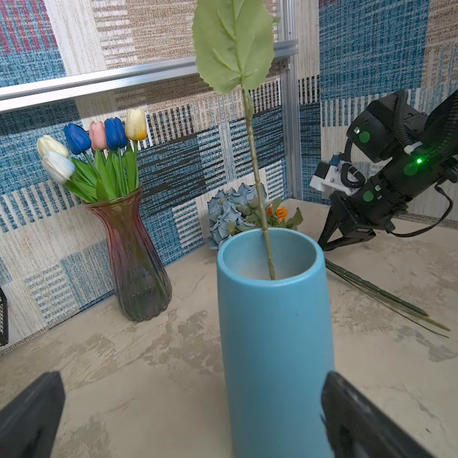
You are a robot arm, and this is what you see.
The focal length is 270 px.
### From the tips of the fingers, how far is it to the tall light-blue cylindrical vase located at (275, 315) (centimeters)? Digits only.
8.4

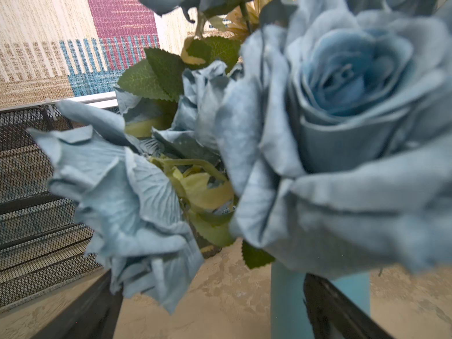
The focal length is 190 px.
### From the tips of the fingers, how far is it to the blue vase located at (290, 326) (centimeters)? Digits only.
11.9

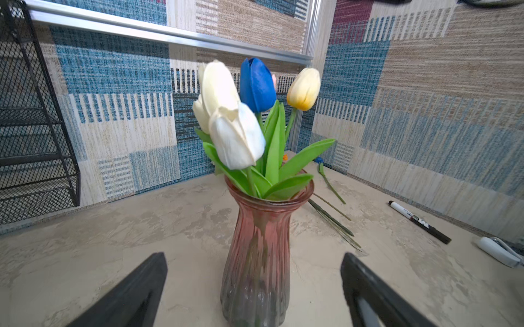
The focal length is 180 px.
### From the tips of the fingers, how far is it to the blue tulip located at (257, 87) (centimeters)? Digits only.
11.7

